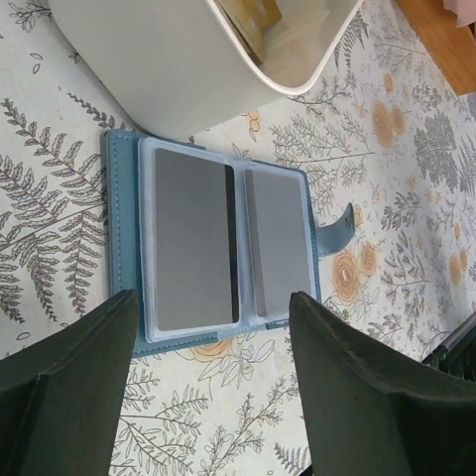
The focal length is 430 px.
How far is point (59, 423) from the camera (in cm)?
7.6
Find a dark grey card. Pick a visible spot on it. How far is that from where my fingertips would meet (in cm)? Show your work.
Where the fingertips would meet: at (214, 296), depth: about 14.9 cm
Dark grey card: at (195, 282), depth: about 21.0 cm
Ahead = object depth - fingertip depth = 21.0 - 14.9 = 6.1 cm
Right of the fingertips: about -1.0 cm
Down from the fingertips: about 0.1 cm
Straight-line distance = sqrt(ahead^2 + right^2 + down^2) = sqrt(6.1^2 + (-1.0)^2 + 0.1^2) = 6.2 cm
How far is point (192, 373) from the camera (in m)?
0.22
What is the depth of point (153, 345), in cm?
19.4
